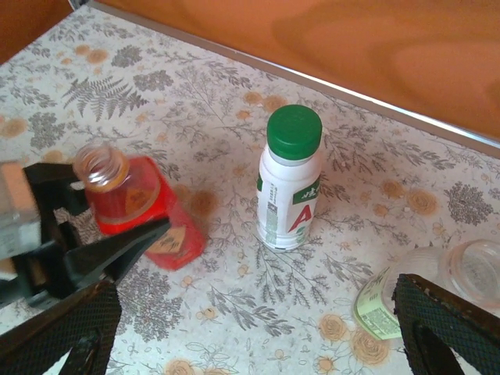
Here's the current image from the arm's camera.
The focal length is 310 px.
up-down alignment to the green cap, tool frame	Up 0.6in
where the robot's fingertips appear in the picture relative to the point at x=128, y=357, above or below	Above
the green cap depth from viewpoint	8.5in
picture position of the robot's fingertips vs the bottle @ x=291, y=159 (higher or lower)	Lower
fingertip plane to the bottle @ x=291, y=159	5.5in
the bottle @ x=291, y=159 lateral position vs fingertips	Right 1.1in
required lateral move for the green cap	Right
